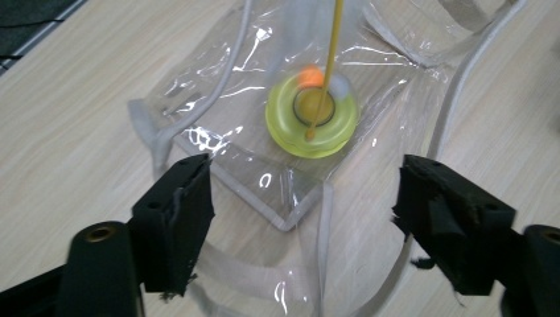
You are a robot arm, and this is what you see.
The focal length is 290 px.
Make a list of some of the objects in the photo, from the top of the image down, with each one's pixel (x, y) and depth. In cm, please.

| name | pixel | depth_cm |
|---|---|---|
| yellow-green yo-yo | [291, 108] | 26.7 |
| clear plastic bag | [264, 254] | 28.8 |

